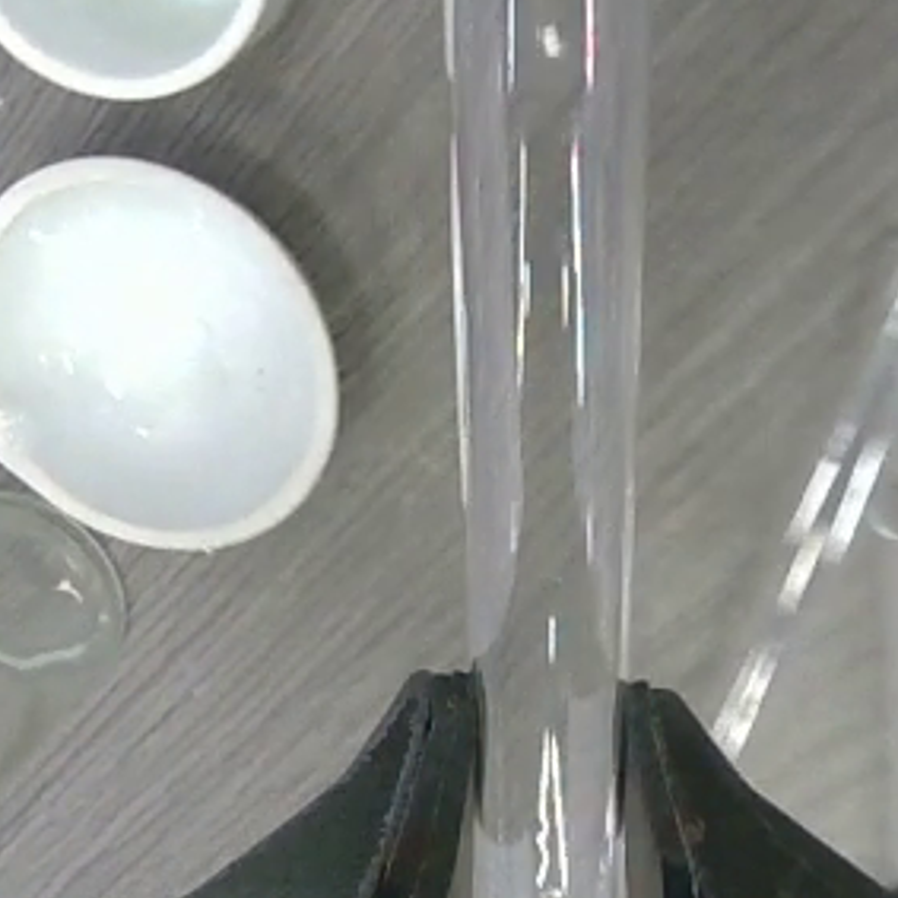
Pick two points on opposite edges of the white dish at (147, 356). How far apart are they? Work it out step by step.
Real size ~ 6.3 cm
Edges: (149, 166), (149, 544)
Size in pixels = 544 - 166 = 378 px
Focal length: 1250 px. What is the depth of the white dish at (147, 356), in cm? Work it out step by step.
Distance from the camera = focal length * real size / size in pixels = 1250 * 6.3 / 378 = 20.8 cm
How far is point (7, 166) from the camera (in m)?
0.213
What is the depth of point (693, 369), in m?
0.210
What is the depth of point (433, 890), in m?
0.084
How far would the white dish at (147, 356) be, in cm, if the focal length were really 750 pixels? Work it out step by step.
Distance from the camera = focal length * real size / size in pixels = 750 * 6.3 / 378 = 12.5 cm
